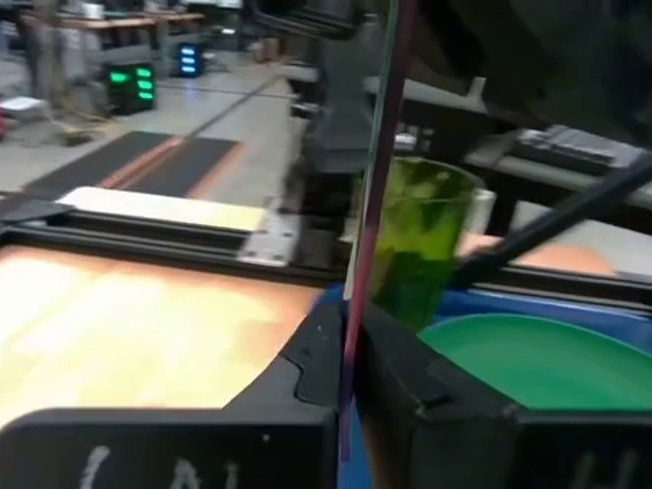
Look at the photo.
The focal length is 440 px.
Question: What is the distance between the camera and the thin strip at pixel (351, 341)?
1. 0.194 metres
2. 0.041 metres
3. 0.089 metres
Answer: 3. 0.089 metres

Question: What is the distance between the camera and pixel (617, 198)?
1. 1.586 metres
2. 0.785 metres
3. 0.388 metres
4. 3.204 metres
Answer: 3. 0.388 metres

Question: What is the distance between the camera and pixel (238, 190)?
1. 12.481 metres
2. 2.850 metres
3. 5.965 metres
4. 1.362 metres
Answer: 2. 2.850 metres

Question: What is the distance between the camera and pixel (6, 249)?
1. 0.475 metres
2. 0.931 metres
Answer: 1. 0.475 metres

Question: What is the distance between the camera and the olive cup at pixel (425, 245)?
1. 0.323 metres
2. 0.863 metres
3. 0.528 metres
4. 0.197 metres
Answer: 1. 0.323 metres

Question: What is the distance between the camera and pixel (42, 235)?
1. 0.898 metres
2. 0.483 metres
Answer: 2. 0.483 metres

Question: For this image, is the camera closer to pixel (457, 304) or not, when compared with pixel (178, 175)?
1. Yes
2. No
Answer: 1. Yes

